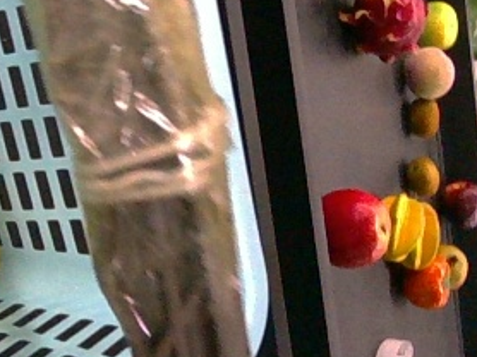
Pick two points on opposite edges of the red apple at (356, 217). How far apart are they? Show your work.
Actual size ≈ 9.3 cm
Edge pixels: (356, 189), (356, 266)
Size in pixels = 266 - 189 = 77 px
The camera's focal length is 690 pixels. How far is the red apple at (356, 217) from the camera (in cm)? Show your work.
Depth = focal length * actual size / size in pixels = 690 * 9.3 / 77 = 83.3 cm
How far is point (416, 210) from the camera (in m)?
1.000
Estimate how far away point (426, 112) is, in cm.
114.0
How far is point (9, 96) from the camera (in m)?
0.356
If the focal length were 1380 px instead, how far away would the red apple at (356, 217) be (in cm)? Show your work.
Depth = focal length * actual size / size in pixels = 1380 * 9.3 / 77 = 166.7 cm
